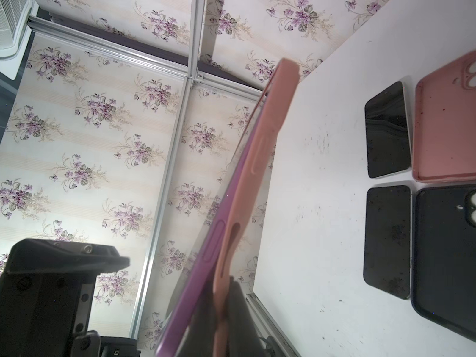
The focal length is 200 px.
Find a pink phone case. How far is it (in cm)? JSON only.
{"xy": [454, 139], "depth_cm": 25.5}
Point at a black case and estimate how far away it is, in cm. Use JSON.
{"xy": [450, 299], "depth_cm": 22.7}
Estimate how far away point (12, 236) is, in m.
0.647
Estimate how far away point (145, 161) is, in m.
0.756
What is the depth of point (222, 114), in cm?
83.0
